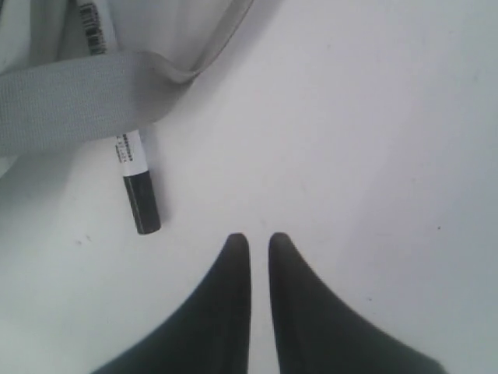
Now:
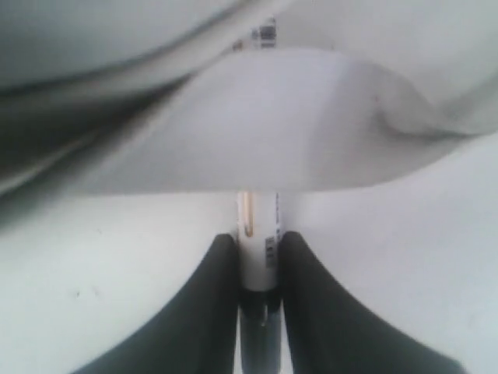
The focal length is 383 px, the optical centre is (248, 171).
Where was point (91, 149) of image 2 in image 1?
[47, 157]
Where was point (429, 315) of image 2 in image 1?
[271, 194]
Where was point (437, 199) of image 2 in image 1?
[236, 119]
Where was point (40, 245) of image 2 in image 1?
[46, 221]
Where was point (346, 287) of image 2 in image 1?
[213, 192]
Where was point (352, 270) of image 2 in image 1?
[212, 180]
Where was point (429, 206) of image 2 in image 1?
[234, 125]
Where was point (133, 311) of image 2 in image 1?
[105, 246]
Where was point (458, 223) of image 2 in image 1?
[256, 129]
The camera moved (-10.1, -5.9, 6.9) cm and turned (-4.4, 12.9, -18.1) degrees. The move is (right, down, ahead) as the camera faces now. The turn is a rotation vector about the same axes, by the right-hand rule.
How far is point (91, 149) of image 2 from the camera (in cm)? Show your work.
Match in image 1: (47, 157)
Lens distortion: small
With the camera's turn undone = (47, 157) rotated by (4.4, -12.9, 18.1) degrees = (-59, 35)
Disparity in x = -59 - 91 = -150 px
Pixels from centre = -59 - 248 = -307 px
Depth = (focal length * move right - pixels from centre * move ahead) / disparity = (383 * (-10.1) - (-307) * 6.9) / (-150) = (-3868.3 - (-2118.3)) / (-150) = -1750 / (-150) = 11.7 cm
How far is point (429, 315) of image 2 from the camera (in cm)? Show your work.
Match in image 1: (271, 194)
Lens distortion: small
With the camera's turn undone = (271, 194) rotated by (4.4, -12.9, 18.1) degrees = (182, 157)
Disparity in x = 182 - 429 = -247 px
Pixels from centre = 182 - 248 = -66 px
Depth = (focal length * move right - pixels from centre * move ahead) / disparity = (383 * (-10.1) - (-66) * 6.9) / (-247) = (-3868.3 - (-455.4)) / (-247) = -3412.9 / (-247) = 13.8 cm
